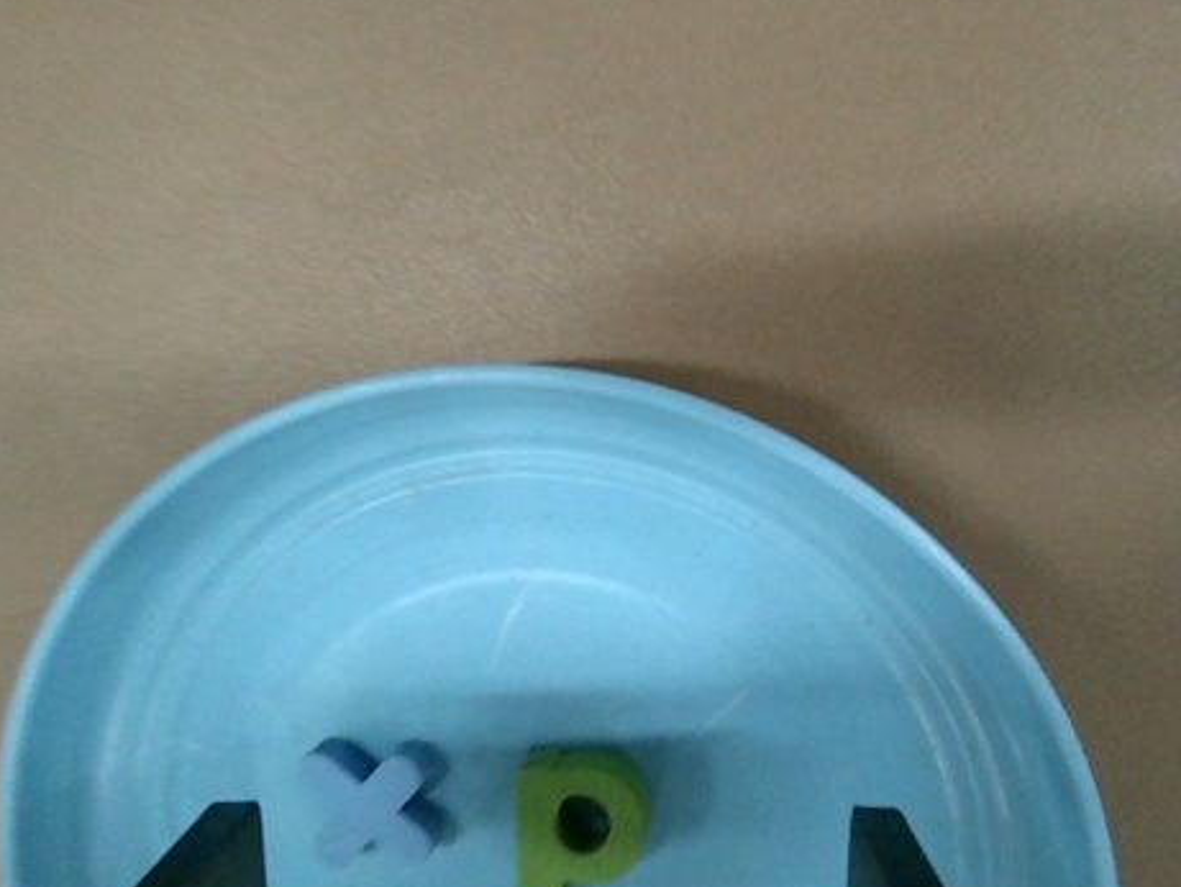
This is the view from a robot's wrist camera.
Operator: Could you tell me the width of the small green letter at (x=585, y=795) in centimeters?
Robot: The width of the small green letter at (x=585, y=795) is 2 cm.
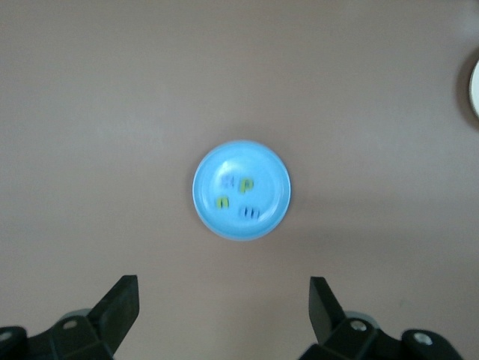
Operator: Could you tell me the width of the blue plate at (x=242, y=184) in centimeters?
Robot: The width of the blue plate at (x=242, y=184) is 20 cm.
